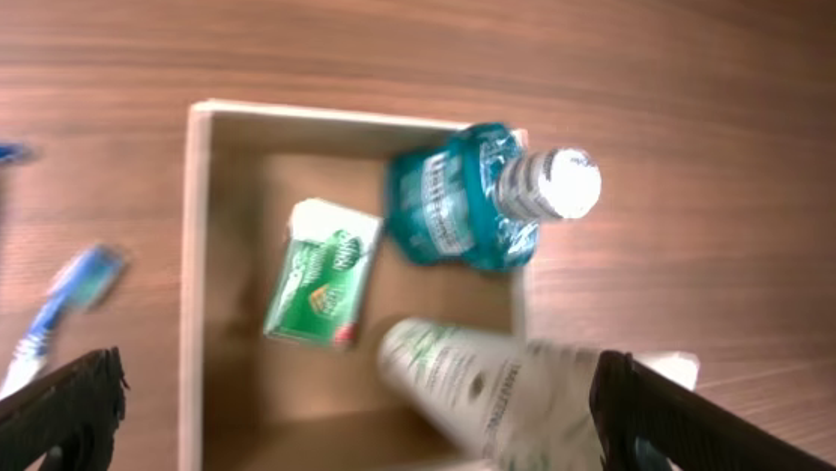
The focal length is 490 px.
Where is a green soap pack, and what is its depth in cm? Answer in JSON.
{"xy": [334, 232], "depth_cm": 32.1}
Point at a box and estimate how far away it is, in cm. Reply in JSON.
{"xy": [287, 405], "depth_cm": 32.7}
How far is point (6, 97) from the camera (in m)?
0.29
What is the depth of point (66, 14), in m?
0.30
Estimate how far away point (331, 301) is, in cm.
31.3
